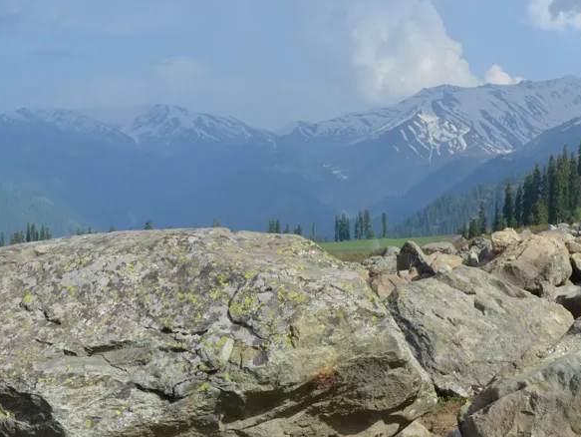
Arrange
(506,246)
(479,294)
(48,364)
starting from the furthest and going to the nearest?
(506,246) > (479,294) > (48,364)

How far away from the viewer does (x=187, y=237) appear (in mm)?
15027

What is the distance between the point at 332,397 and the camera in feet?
44.7

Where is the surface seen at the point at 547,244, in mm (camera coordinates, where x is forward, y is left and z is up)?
(39669, -14229, -1466)

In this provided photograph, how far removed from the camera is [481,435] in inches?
590

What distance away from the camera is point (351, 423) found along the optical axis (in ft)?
47.2

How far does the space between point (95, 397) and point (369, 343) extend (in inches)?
194

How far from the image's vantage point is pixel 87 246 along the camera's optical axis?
15.2 meters

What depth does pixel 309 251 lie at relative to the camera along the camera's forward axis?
620 inches

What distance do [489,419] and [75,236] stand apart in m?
9.63

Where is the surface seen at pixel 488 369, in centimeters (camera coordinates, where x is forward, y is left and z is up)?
(2132, -584, -443)

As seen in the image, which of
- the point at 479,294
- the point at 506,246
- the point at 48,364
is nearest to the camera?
the point at 48,364

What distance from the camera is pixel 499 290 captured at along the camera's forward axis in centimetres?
2468

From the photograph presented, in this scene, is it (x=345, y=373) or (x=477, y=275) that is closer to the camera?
(x=345, y=373)

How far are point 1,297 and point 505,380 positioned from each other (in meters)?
10.7

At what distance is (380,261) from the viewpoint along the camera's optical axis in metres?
59.9

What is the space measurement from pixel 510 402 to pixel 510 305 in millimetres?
8933

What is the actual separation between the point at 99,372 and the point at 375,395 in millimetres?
5121

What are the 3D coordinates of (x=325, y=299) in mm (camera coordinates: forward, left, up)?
(13652, -661, -1522)

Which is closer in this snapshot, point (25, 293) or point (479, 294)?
point (25, 293)

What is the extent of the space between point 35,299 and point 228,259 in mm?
3772

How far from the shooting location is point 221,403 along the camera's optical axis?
12.8 meters

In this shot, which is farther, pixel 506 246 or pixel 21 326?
pixel 506 246
